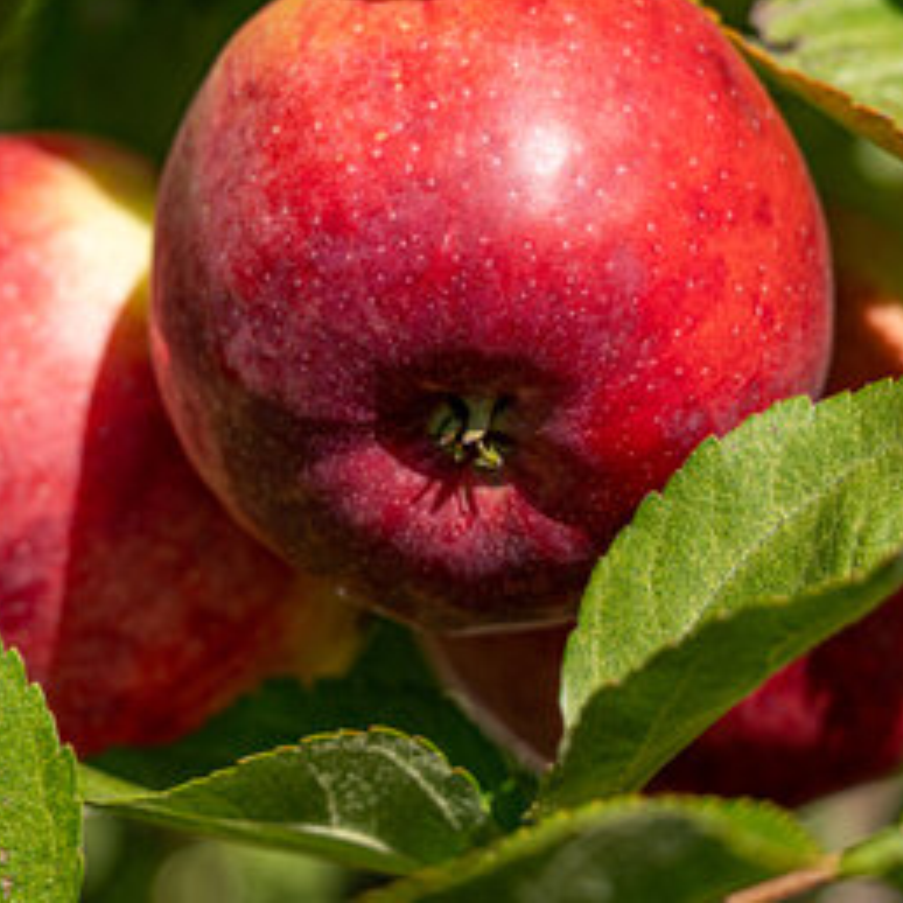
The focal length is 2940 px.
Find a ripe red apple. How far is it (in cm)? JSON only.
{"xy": [474, 271], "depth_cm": 32.2}
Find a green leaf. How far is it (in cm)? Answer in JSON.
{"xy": [796, 544], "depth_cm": 30.9}
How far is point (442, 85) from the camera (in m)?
0.329
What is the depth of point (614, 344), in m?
0.325
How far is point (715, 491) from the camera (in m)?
0.316
